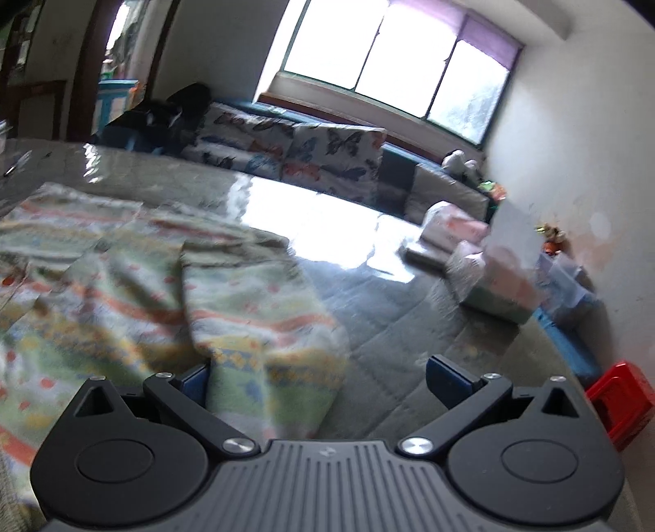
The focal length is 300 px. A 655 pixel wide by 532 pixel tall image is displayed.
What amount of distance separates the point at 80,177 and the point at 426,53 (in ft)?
9.82

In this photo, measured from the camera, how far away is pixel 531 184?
6.226ft

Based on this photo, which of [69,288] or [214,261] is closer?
[69,288]

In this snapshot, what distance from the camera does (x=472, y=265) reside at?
0.35 metres

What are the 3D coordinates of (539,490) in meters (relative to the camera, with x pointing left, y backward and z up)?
(-0.038, -0.034, -0.036)

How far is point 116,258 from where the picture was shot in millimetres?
219

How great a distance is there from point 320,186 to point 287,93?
1.22 meters

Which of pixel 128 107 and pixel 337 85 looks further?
pixel 128 107

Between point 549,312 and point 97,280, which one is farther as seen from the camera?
point 549,312

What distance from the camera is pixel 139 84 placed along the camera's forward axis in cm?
281.4

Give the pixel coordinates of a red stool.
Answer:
(622, 397)

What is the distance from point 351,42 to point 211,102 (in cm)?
149.1

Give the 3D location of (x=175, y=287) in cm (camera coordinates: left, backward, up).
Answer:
(11.8, -21.9, -0.3)

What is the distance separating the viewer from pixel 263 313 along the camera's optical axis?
21.1 cm

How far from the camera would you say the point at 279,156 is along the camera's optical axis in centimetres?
169.3

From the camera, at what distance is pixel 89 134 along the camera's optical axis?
186.5 centimetres

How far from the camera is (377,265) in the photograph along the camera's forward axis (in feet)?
1.21

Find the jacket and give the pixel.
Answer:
(102, 294)

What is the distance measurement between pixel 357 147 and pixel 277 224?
1582 millimetres
